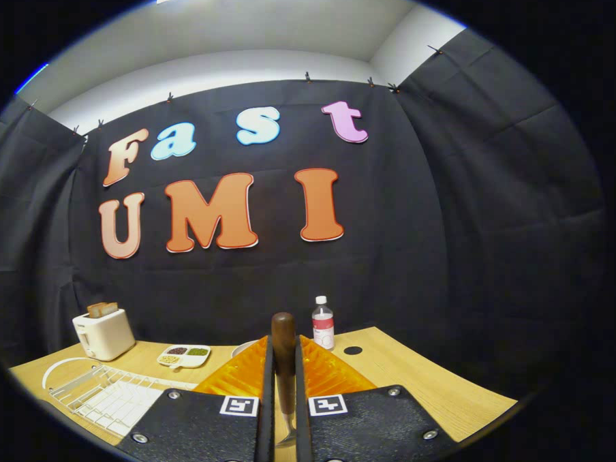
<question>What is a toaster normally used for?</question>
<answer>Browning slices of bread.</answer>
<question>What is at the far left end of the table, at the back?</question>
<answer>It is a white toaster with bread sticking out of the top.</answer>
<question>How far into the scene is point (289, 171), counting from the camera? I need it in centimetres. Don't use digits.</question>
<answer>seventy-nine centimetres</answer>
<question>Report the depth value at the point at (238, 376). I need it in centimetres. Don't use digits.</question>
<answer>eight centimetres</answer>
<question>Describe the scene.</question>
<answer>A gripper holds a utensil with a dark wooden handle over a light wooden table. On the table are a white toaster with bread in it, a white wire rack, a small divided dish of food and a bottle. Behind it hangs a black cloth with large colourful letters spelling "Fast UMI".</answer>
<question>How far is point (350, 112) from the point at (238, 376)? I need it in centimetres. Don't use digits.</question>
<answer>one hundred twelve centimetres</answer>
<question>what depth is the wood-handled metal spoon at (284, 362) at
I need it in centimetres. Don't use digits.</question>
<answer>eleven centimetres</answer>
